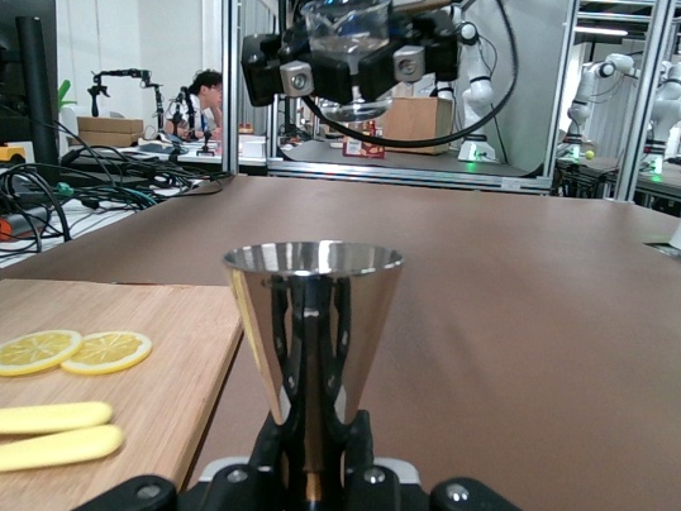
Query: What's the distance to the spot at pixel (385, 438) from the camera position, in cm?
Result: 29.7
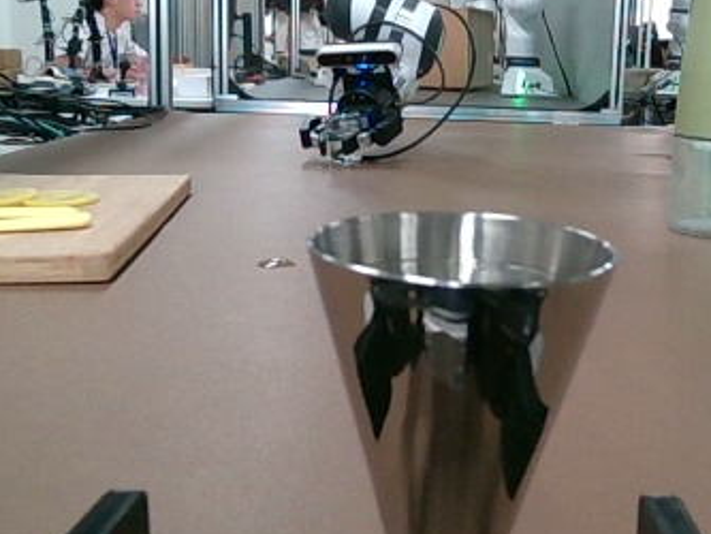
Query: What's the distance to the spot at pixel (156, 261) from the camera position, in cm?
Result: 57.2
